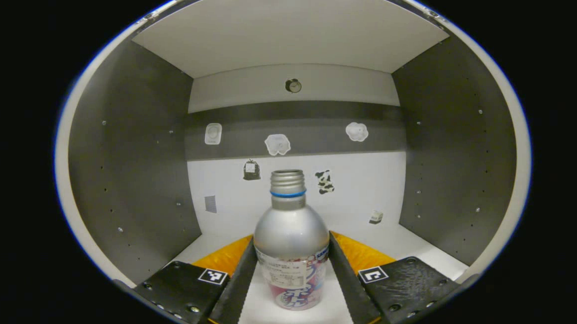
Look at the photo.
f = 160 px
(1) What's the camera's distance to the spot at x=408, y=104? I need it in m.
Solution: 0.242 m
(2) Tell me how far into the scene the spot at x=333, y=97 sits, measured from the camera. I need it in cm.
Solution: 26.5 cm
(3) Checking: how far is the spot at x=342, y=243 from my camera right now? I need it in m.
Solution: 0.114 m
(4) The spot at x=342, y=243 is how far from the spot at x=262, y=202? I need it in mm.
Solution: 186 mm
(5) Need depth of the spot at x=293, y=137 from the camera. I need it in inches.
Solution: 10.6 in
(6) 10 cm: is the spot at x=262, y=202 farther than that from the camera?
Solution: Yes
